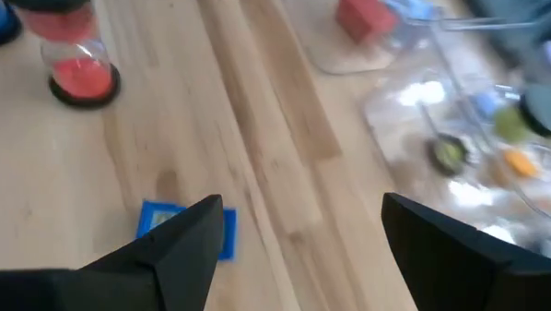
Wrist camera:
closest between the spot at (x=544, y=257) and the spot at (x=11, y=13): the spot at (x=544, y=257)
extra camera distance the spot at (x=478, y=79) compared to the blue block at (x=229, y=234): 18.1cm
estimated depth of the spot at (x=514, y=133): 23.4cm
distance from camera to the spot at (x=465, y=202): 29.9cm
